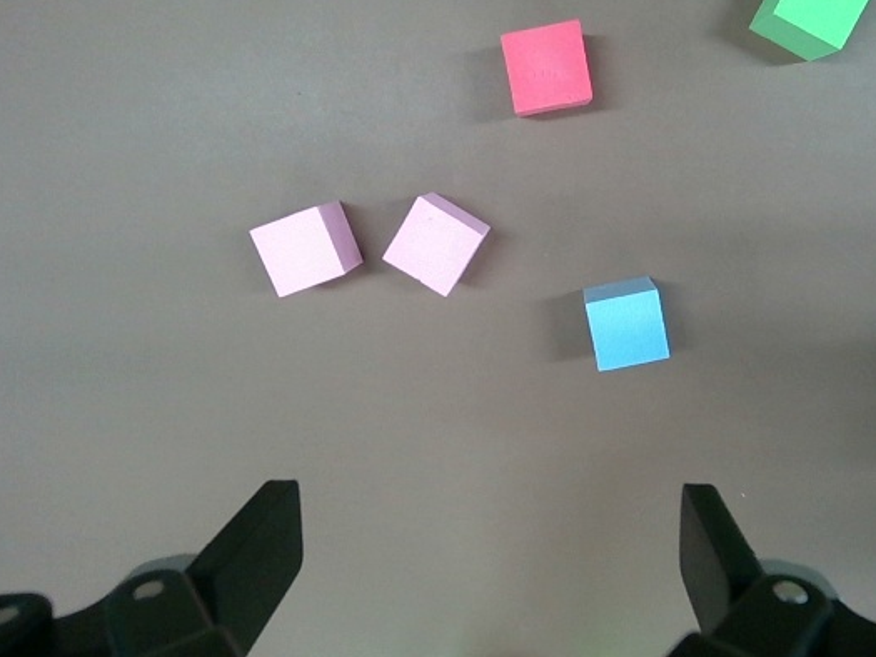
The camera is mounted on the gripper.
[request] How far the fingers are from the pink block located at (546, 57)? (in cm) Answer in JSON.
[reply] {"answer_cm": 40.5}
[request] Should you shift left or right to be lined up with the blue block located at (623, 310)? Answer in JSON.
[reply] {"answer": "right"}
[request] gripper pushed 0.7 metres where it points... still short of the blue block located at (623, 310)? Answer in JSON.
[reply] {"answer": false}
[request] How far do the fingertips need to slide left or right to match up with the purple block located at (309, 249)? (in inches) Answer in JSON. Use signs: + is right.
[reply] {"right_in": -6.7}
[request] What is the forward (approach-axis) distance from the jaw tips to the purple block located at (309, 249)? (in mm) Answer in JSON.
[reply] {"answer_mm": 366}
